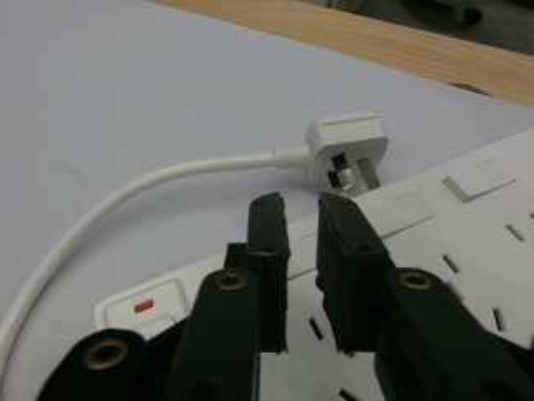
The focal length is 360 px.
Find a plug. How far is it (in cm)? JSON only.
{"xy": [346, 144], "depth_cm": 16.4}
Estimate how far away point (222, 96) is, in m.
0.24
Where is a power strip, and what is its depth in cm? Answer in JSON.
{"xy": [503, 221], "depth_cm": 14.4}
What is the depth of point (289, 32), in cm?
32.2
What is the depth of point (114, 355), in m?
0.06
